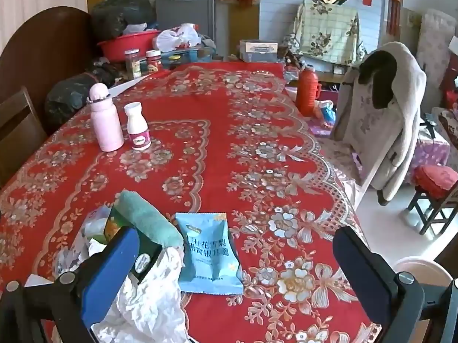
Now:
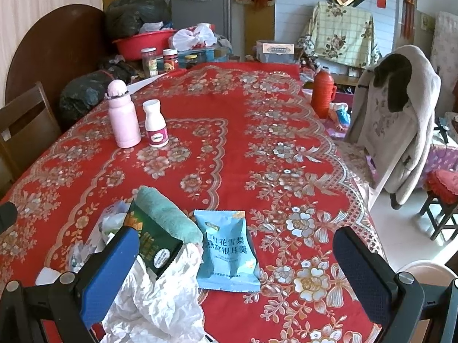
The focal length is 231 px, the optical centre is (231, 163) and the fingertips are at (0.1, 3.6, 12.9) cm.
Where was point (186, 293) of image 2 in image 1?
[168, 297]
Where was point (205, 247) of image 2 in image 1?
[186, 251]
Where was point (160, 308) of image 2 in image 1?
[142, 313]
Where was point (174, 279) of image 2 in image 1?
[156, 284]
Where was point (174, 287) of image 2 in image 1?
[156, 292]
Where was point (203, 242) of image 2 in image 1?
[184, 246]
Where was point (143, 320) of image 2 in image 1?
[128, 325]
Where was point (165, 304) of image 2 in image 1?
[148, 309]
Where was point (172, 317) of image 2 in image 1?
[155, 322]
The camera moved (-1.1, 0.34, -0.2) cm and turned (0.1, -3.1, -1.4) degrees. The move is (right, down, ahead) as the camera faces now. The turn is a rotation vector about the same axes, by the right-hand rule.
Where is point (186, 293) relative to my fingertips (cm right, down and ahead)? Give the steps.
Same point in image 1: (168, 297)
Lens distortion: too large to triangulate
Depth by eye: about 21.7 cm
Right of the camera: about -4.9 cm
Down from the camera: about 14.0 cm
From the fingertips = (right, down, depth) - fingertips = (-4.9, 14.0, 21.7) - (0.1, 3.6, 12.9) = (-5.0, 10.4, 8.8) cm
If I closed now, would that point be between the fingertips? no
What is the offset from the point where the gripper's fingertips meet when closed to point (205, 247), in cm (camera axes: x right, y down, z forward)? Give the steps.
Same point in image 1: (186, 251)
Lens distortion: small
Corrected for the turn = (186, 251) rotated by (-0.1, 3.1, 1.4) degrees = (197, 250)
Disparity in x = 197 - 205 = -8 px, too small to triangulate
Depth by eye: about 28.2 cm
Right of the camera: about -3.4 cm
Down from the camera: about 10.9 cm
From the fingertips = (right, down, depth) - fingertips = (-3.4, 10.9, 28.2) - (0.1, 3.6, 12.9) = (-3.5, 7.3, 15.3) cm
If I closed now, would that point be between the fingertips? no
